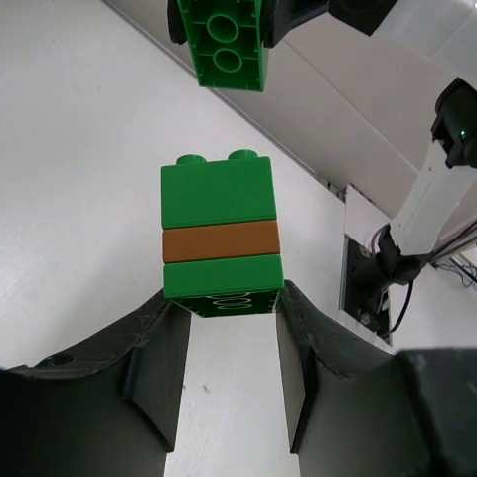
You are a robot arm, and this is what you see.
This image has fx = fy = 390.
Please give distance of the green brick at pixel (230, 191) from the sorted green lego at pixel (230, 55). Answer in cm. Return JSON. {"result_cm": 6.7}
Depth of the sorted green lego at pixel (230, 55) from the viewer? Answer in cm. Return JSON. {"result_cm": 14.4}
How long is the green brick at pixel (230, 191), measured along its longest visible side? Answer in cm. Return JSON. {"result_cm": 3.1}
